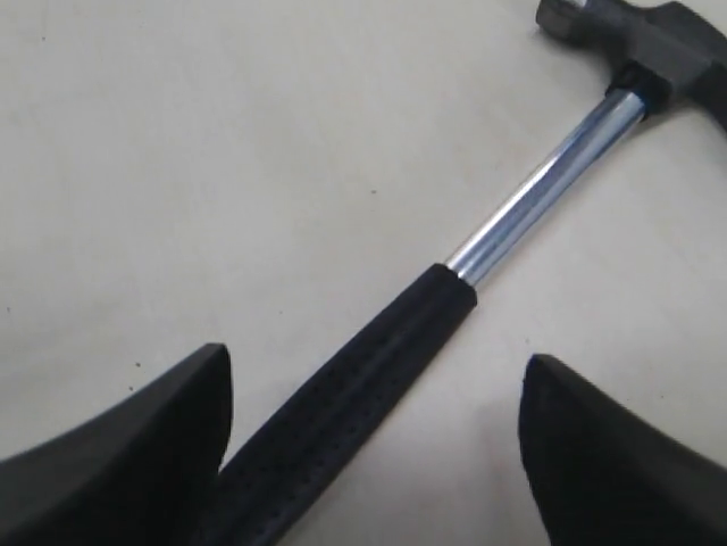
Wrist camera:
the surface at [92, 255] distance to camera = 19 cm.
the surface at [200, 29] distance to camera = 22 cm.
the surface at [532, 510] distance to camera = 15 cm.
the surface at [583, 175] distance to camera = 18 cm.
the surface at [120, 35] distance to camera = 22 cm.
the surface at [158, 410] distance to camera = 9 cm.
